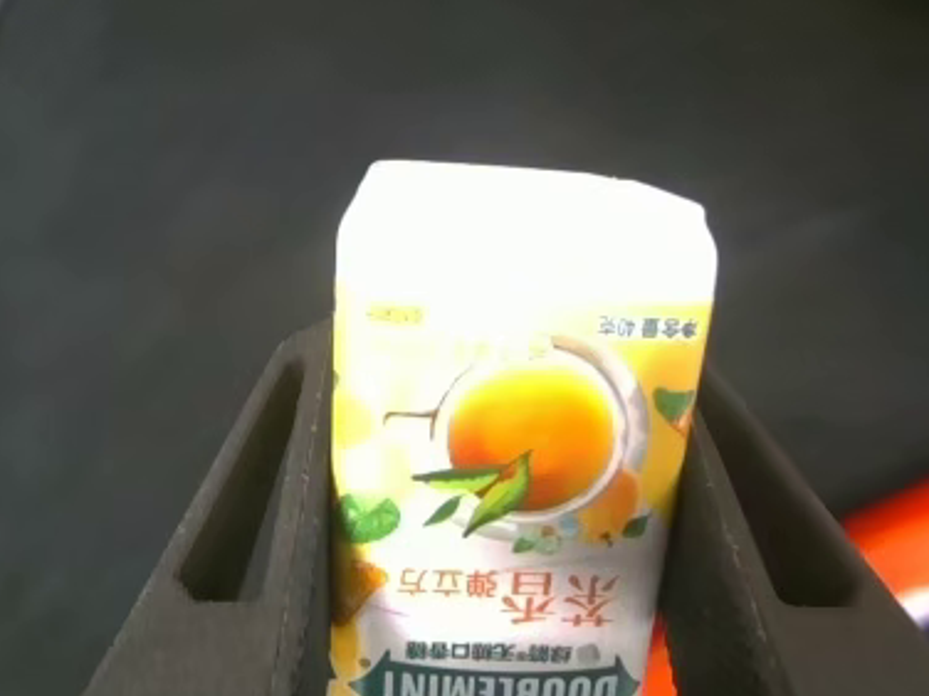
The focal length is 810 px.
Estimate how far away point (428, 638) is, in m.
0.098
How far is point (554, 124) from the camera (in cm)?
17.7
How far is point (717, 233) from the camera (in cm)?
18.5
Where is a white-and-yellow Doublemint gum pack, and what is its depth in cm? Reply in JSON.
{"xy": [525, 277], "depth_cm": 8.3}
